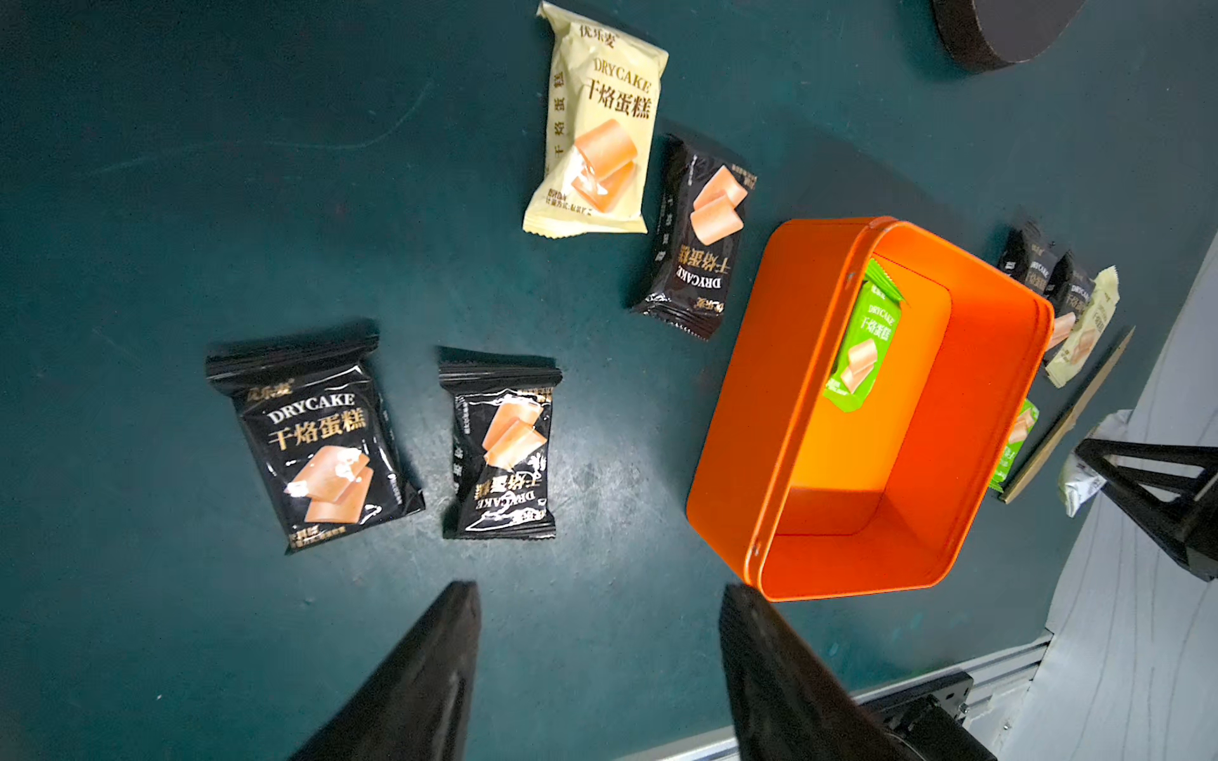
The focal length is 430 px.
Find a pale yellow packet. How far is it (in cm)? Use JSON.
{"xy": [606, 67], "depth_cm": 16.1}
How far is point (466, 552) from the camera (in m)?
0.21
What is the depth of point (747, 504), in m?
0.21
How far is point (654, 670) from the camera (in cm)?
28.2
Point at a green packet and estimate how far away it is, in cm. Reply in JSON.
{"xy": [877, 307], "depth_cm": 25.2}
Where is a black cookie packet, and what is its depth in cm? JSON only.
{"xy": [708, 186], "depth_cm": 19.2}
